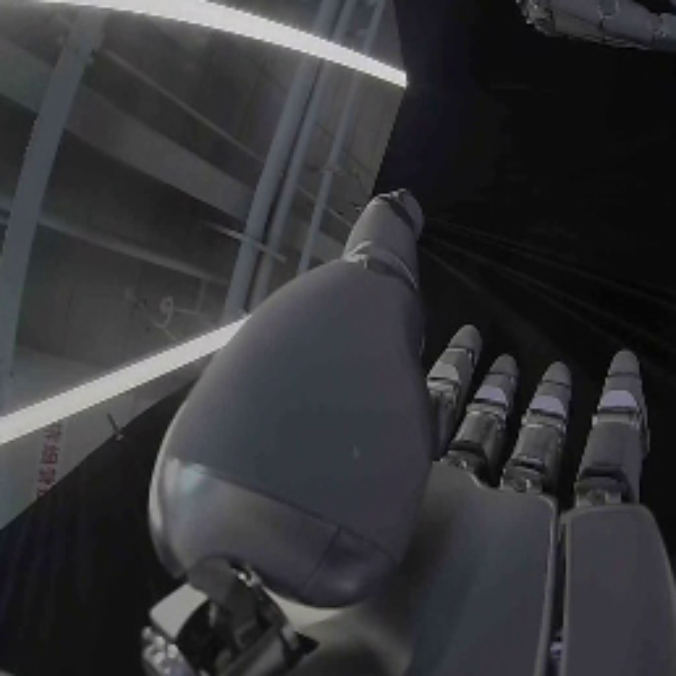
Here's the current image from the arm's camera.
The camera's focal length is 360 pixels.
<question>Need depth of the point at (142, 85) from the camera. Measure in m. Return JSON.</question>
<answer>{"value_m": 1.89}</answer>
<question>Need depth of the point at (410, 27) from the camera. Measure in m. Return JSON.</question>
<answer>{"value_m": 1.44}</answer>
<question>Need depth of the point at (129, 163) from the camera. Measure in m. Return JSON.</question>
<answer>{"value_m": 2.04}</answer>
<question>Need depth of the point at (137, 187) from the camera. Measure in m. Return JSON.</question>
<answer>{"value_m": 2.16}</answer>
<question>Need depth of the point at (169, 140) from the camera. Measure in m. Return JSON.</question>
<answer>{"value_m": 2.18}</answer>
<question>Need depth of the point at (153, 169) from the camera. Measure in m. Return JSON.</question>
<answer>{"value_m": 2.18}</answer>
<question>The point at (169, 64) is how far from the camera (m)? Return JSON.</question>
<answer>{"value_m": 1.95}</answer>
